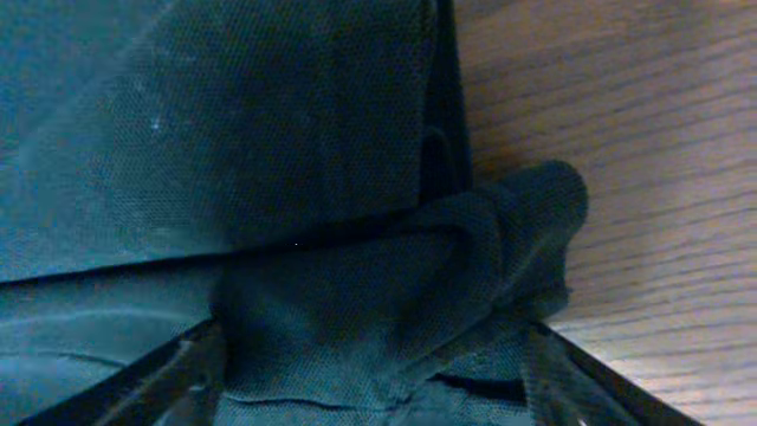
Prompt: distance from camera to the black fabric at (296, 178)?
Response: 0.09 metres

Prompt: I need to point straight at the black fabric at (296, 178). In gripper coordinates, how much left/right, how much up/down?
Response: left by 0.02 metres, then up by 0.04 metres

